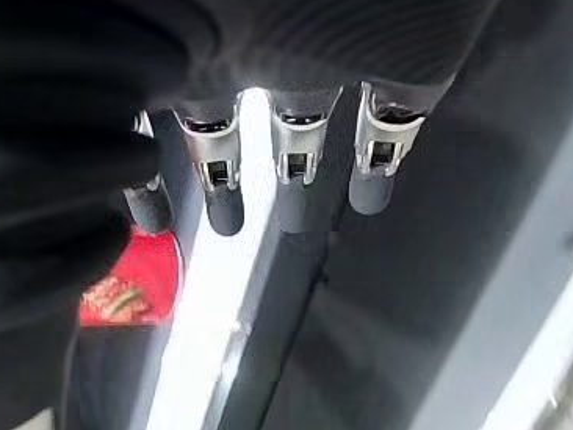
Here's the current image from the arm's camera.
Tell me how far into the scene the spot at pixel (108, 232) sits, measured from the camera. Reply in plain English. Somewhere near 6.4 centimetres.
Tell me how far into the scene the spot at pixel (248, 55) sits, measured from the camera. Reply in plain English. Somewhere near 7.3 centimetres.
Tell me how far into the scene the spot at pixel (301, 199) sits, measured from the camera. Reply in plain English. Somewhere near 18.3 centimetres.
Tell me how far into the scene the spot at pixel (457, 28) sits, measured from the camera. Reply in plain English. Somewhere near 8.0 centimetres.
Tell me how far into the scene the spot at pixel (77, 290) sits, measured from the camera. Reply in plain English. Somewhere near 5.9 centimetres.
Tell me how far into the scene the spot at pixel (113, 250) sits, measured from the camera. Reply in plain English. Somewhere near 6.5 centimetres.
